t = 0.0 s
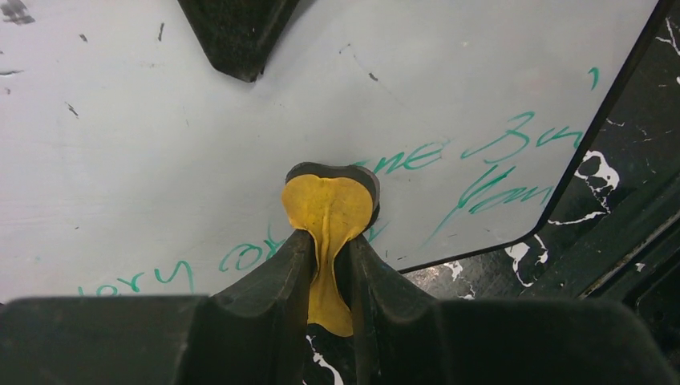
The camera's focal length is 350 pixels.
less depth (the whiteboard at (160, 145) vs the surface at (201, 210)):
the whiteboard at (160, 145)
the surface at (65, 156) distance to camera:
119 millimetres
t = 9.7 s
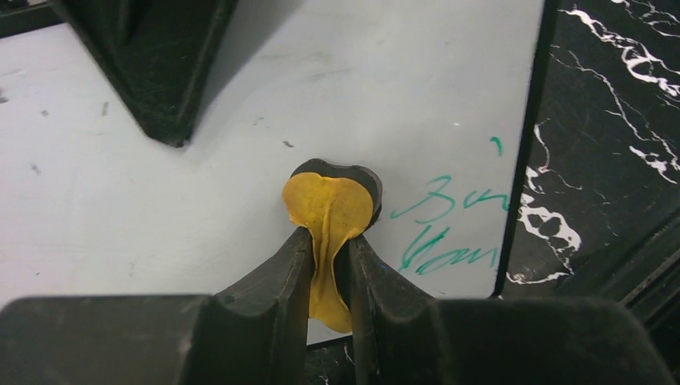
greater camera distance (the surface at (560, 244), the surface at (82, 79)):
the surface at (560, 244)
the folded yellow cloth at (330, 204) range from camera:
122 millimetres
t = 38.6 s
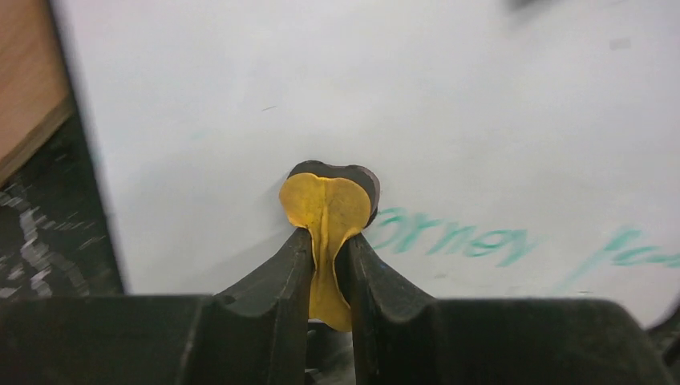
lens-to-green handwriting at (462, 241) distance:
163 millimetres
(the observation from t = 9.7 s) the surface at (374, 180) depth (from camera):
127 millimetres
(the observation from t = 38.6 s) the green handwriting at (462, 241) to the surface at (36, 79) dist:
245 millimetres
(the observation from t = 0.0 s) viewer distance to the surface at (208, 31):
87 millimetres
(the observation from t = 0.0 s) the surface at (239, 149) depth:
129 millimetres
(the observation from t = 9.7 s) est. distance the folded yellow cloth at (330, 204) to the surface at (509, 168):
87 millimetres
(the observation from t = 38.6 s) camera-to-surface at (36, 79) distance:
192 millimetres
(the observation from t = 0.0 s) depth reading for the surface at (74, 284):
175 millimetres
